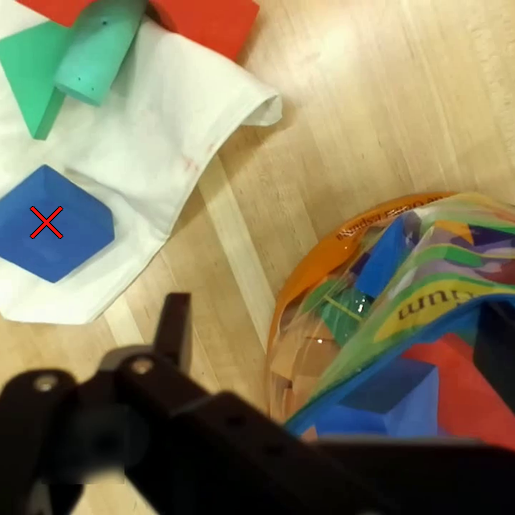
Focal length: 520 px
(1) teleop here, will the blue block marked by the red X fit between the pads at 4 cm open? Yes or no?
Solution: No
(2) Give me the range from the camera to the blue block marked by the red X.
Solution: ~41.1 cm
